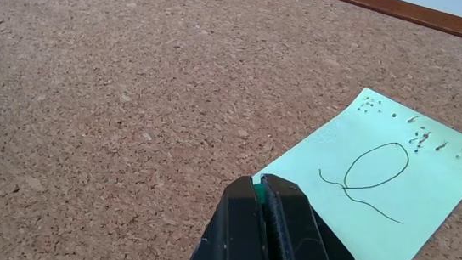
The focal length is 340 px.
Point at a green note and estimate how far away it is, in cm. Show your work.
Pixel: (383, 172)
Edges: (329, 122), (436, 228)
Size in pixels = √((436 - 329)² + (228 - 122)²) = 151 px
True size ≈ 5.2 cm
Depth = focal length · true size / size in pixels = 340 · 5.2 / 151 = 11.7 cm
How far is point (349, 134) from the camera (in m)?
0.127
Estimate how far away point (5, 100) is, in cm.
14.1
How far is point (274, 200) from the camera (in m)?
0.082
